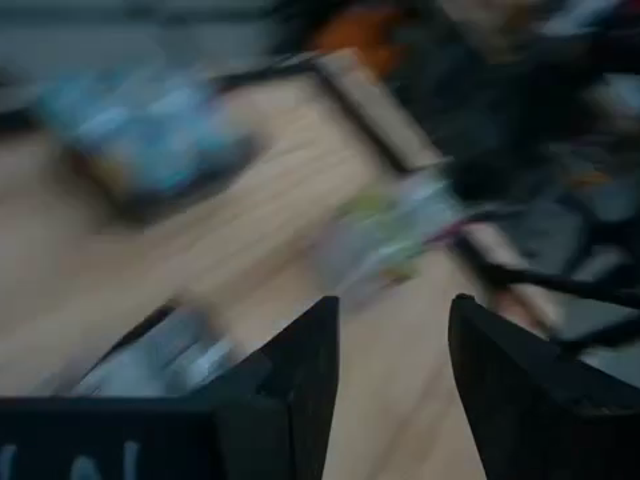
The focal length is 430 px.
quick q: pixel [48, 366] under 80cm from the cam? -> Yep.
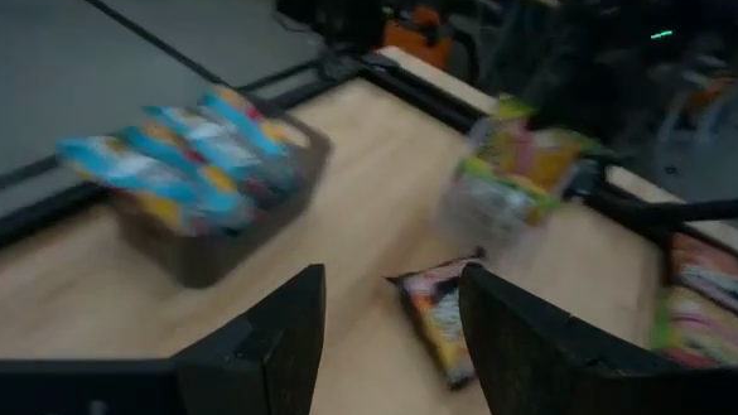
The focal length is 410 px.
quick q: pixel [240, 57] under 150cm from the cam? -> Nope.
